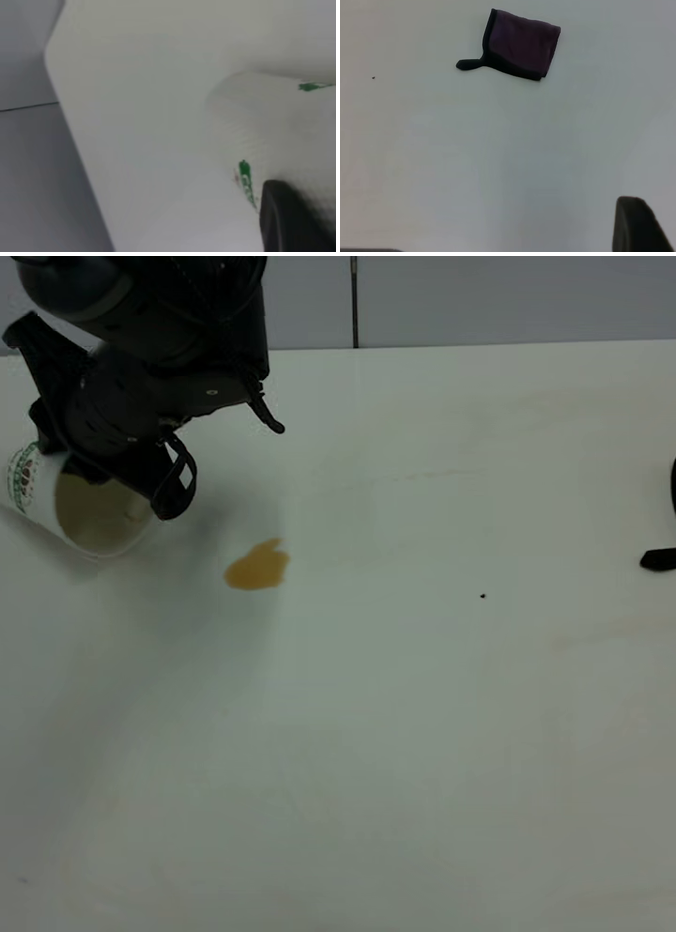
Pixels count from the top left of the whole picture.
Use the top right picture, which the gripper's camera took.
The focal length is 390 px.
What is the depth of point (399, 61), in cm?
60.0
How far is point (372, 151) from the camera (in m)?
0.522
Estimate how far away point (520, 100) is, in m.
0.579
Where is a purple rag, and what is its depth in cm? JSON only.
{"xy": [521, 42], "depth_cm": 60.8}
